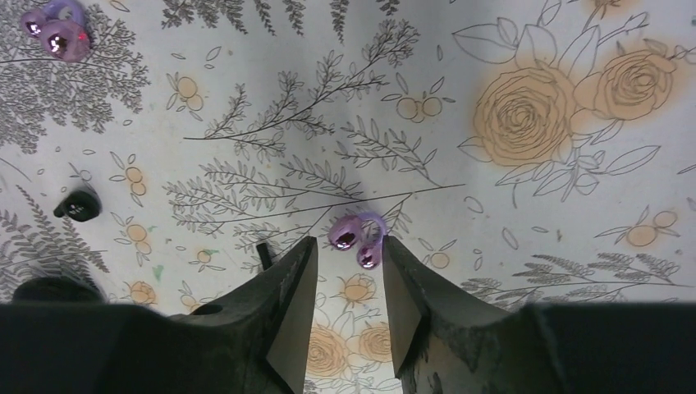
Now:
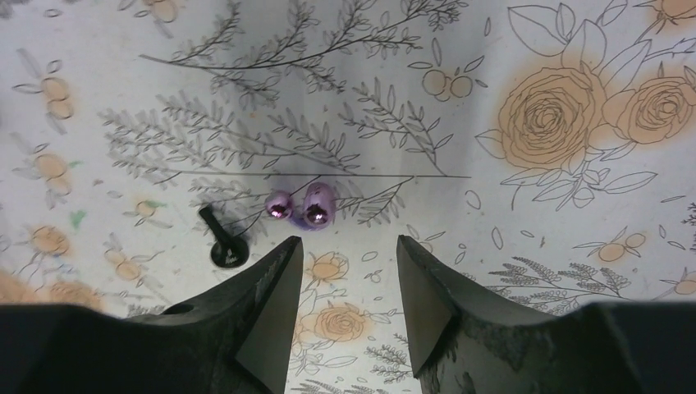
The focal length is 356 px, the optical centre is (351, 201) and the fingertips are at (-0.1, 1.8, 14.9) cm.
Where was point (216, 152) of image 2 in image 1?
[247, 201]
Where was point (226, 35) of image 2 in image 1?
[238, 110]
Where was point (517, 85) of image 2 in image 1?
[482, 94]
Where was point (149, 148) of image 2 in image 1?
[200, 207]
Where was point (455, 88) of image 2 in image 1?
[426, 109]
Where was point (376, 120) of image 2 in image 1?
[366, 150]
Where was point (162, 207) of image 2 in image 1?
[216, 253]
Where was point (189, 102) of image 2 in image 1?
[221, 165]
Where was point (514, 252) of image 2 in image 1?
[532, 250]
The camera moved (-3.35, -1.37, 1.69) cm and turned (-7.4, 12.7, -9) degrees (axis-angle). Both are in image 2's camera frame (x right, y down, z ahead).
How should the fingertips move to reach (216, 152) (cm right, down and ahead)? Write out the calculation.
Same point in image 1: (247, 201)
Lens distortion: small
Corrected for the turn = (247, 201) rotated by (7.4, -12.7, 9) degrees = (157, 128)
Shift in x = 157 - 216 = -59 px
Pixels from centre = 157 - 351 = -194 px
Depth = (focal length × move right - pixels from centre × move ahead) / shift = (356 × (-3.35) - (-194) × 1.69) / (-59) = (-1192.6 - (-327.86)) / (-59) = -864.74 / (-59) = 14.7 cm
Right of the camera = (x - centre x) × depth / focal length = (216 - 351) × 14.7 / 356 = -5.6 cm
Down from the camera = (y - centre y) × depth / focal length = (152 - 201) × 14.7 / 356 = -2.0 cm
Offset = (right, down, depth) - fingertips = (-5.6, -2.0, 14.7) - (-0.1, 1.8, 14.9) = (-5.5, -3.8, -0.2) cm
Between the fingers? no
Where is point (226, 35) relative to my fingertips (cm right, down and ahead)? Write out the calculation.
Same point in image 1: (238, 110)
Lens distortion: small
Corrected for the turn = (238, 110) rotated by (7.4, -12.7, 9) degrees = (158, 20)
Shift in x = 158 - 226 = -68 px
Pixels from centre = 158 - 351 = -193 px
Depth = (focal length × move right - pixels from centre × move ahead) / shift = (356 × (-3.35) - (-193) × 1.69) / (-68) = (-1192.6 - (-326.17)) / (-68) = -866.43 / (-68) = 12.7 cm
Right of the camera = (x - centre x) × depth / focal length = (226 - 351) × 12.7 / 356 = -4.5 cm
Down from the camera = (y - centre y) × depth / focal length = (35 - 201) × 12.7 / 356 = -5.9 cm
Offset = (right, down, depth) - fingertips = (-4.5, -5.9, 12.7) - (-0.1, 1.8, 14.9) = (-4.4, -7.7, -2.2) cm
Between the fingers? no
